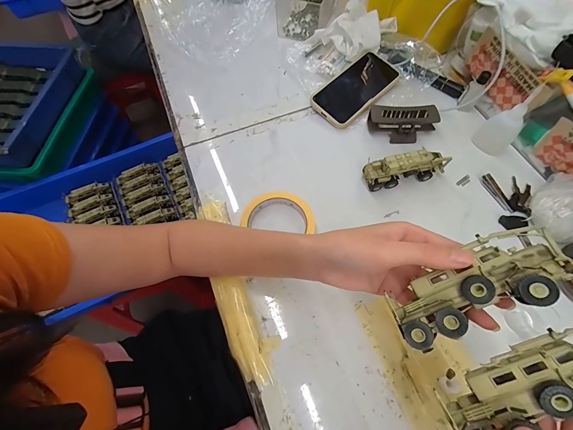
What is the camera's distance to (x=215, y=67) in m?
0.520

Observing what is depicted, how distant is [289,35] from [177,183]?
1.398 ft

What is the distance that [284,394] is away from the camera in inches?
11.78

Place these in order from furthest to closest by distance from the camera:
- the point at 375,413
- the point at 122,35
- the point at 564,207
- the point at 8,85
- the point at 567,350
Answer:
the point at 122,35, the point at 8,85, the point at 564,207, the point at 375,413, the point at 567,350

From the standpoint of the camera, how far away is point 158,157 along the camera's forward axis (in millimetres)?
734

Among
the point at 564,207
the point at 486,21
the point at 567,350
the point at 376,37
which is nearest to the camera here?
the point at 567,350

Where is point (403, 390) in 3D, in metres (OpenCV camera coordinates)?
(0.126, 0.190, 0.298)

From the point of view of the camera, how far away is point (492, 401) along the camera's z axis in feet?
0.544

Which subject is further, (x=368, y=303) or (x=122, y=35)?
(x=122, y=35)

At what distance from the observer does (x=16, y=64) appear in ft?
2.456

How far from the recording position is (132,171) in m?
0.710

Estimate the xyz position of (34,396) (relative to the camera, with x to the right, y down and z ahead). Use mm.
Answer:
(-143, 103, 156)

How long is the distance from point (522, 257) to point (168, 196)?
683 mm

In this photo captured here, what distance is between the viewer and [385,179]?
1.248ft

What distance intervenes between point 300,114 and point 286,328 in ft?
1.107

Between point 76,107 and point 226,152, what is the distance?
2.031 ft

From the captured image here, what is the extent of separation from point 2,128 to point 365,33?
34.05 inches

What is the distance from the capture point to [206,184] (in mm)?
409

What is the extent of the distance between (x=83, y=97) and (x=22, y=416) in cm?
87.3

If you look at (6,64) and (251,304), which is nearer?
(251,304)

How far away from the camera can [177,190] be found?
2.281 feet

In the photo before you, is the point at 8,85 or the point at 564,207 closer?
the point at 564,207

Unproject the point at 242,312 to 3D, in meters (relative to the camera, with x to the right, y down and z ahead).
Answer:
(-0.053, 0.117, 0.329)
